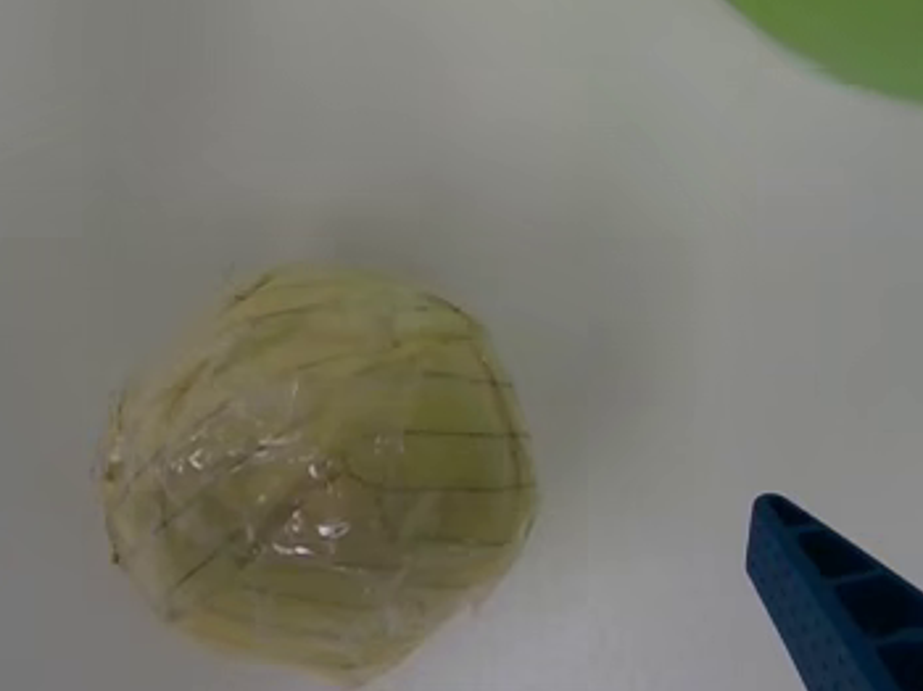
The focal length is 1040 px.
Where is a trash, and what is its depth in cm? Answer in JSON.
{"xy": [320, 468], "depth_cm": 13.9}
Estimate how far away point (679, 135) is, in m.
0.222
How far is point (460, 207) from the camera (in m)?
0.216
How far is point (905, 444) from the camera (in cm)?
21.4
